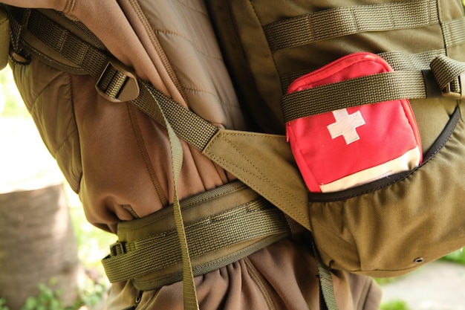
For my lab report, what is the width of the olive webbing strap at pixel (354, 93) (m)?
0.022
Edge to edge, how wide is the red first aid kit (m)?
0.126
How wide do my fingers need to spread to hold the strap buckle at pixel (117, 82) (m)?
0.036
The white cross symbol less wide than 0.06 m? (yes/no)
Yes
